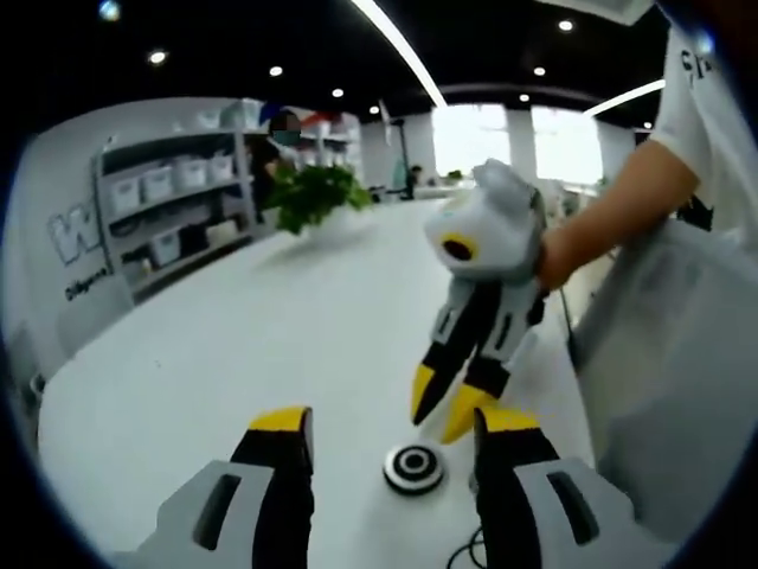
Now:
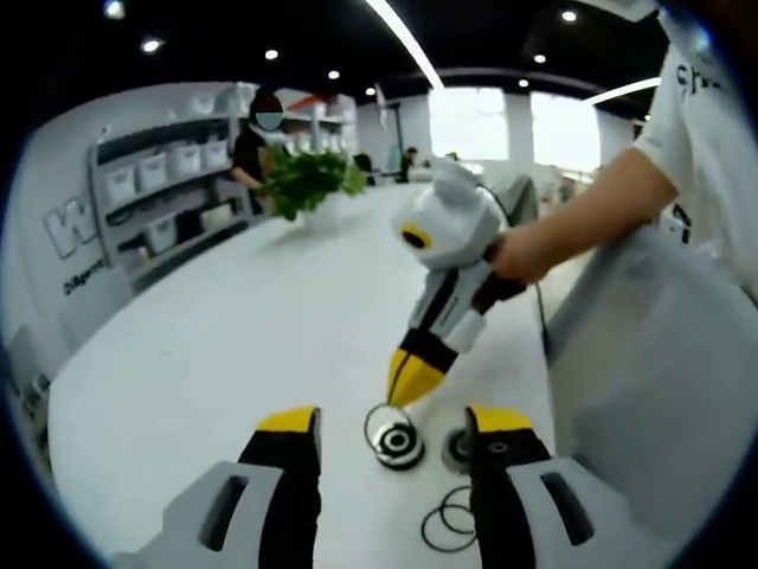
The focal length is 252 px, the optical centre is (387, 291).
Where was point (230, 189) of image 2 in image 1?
[235, 204]
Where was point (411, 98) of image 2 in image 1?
[415, 116]
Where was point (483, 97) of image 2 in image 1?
[485, 114]
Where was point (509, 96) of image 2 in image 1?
[511, 112]
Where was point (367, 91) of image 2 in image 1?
[371, 110]
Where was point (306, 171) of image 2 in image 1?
[311, 184]
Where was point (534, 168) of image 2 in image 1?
[539, 183]
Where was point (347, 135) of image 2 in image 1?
[352, 154]
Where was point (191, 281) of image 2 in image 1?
[193, 293]
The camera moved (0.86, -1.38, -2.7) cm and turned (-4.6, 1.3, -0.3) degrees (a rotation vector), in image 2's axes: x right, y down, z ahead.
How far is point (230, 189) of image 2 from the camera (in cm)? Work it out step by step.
Match in image 1: (235, 204)
Lens distortion: too large to triangulate
Depth ≈ 231.8 cm
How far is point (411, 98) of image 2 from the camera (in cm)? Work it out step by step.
Match in image 1: (415, 116)
Lens distortion: too large to triangulate
Depth ≈ 412.5 cm
